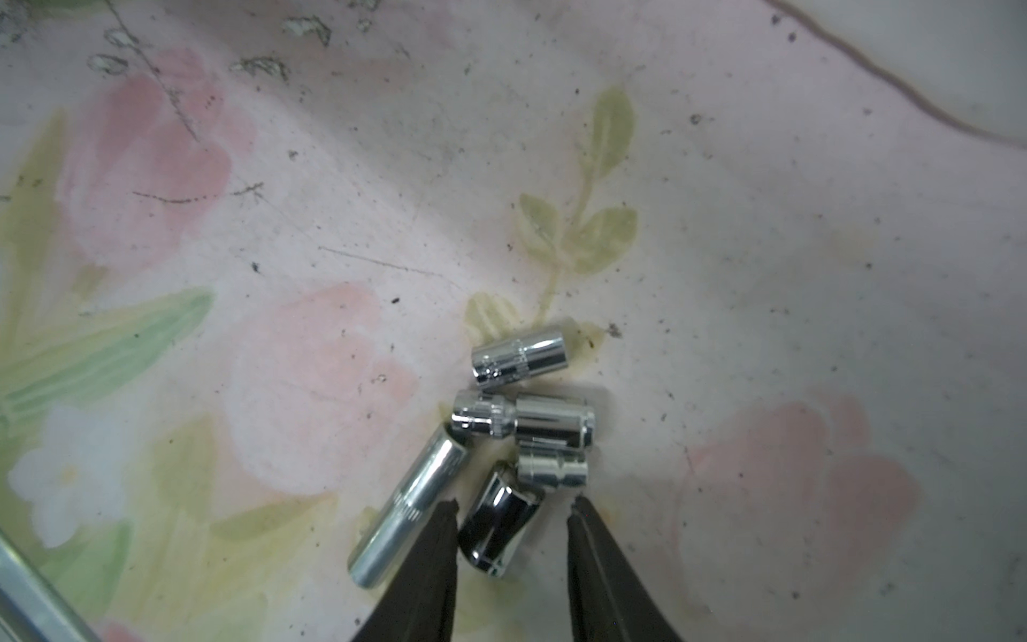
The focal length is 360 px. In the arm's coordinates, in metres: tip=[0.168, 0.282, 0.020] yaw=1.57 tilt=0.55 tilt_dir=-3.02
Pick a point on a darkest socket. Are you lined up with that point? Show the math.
Darkest socket: pixel (496, 528)
Going straight down, the gripper lands at: (510, 521)
Offset right in the image: about -0.004 m
Offset up in the image: about -0.001 m
Image right, in the arm's axes = (cos(yaw), sin(yaw)) = (cos(1.57), sin(1.57)) = (0.001, 1.000)
Image up, in the arm's axes = (-sin(yaw), cos(yaw)) = (-1.000, 0.001)
Move = offset right * image right + offset up * image up = -0.004 * (0.001, 1.000) + (-0.001) * (-1.000, 0.001) = (0.001, -0.004) m
Target = tip + move = (0.168, 0.282) + (0.001, -0.004) = (0.169, 0.278) m
Length of the move = sqrt(0.001^2 + (-0.004)^2) = 0.004 m
Lined up (within 0.02 m)? 0.004 < 0.02, so yes
